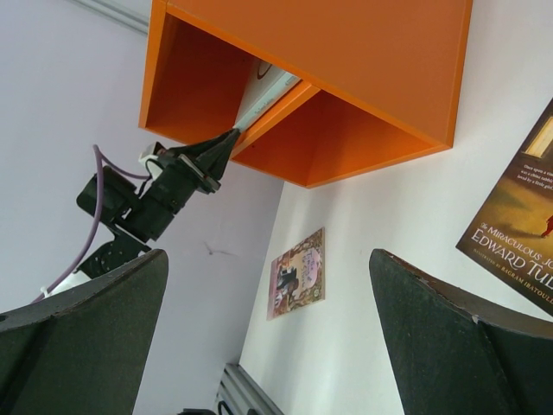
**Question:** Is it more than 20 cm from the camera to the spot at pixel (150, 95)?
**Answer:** yes

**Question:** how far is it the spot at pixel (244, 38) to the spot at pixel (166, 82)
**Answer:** 33.6 cm

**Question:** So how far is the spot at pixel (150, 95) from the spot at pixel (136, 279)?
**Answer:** 39.5 cm

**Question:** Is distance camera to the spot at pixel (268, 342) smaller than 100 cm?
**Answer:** yes

